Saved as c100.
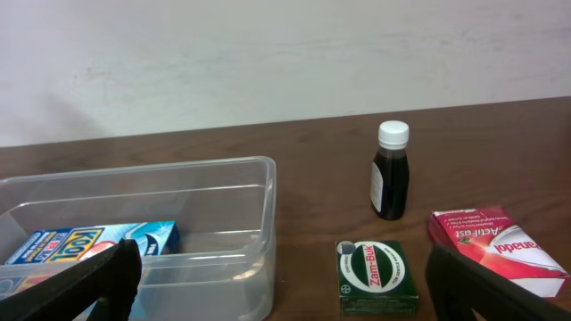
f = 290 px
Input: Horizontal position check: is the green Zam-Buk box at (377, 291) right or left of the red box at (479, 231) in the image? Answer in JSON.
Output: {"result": "left"}
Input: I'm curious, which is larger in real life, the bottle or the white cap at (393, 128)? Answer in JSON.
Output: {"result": "bottle"}
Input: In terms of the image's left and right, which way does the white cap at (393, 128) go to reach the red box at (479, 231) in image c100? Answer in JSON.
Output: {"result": "right"}
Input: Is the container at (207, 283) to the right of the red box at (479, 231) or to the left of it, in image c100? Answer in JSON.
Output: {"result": "left"}
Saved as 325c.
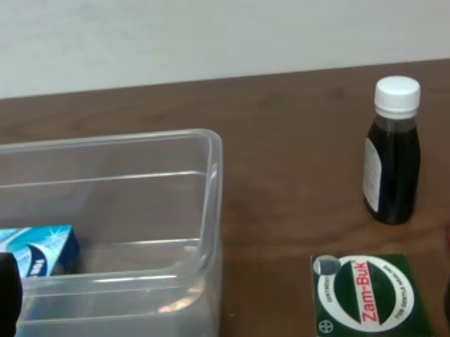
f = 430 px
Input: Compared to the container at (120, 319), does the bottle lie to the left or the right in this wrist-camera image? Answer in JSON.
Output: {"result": "right"}
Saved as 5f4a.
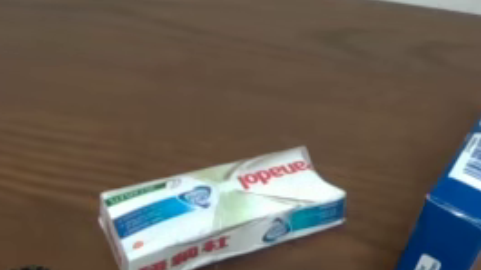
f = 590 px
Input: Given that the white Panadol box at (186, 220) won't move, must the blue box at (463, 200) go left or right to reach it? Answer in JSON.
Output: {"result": "left"}
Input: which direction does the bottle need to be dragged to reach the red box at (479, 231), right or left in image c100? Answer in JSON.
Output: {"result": "right"}
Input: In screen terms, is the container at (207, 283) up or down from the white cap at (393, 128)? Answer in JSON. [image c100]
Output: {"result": "down"}
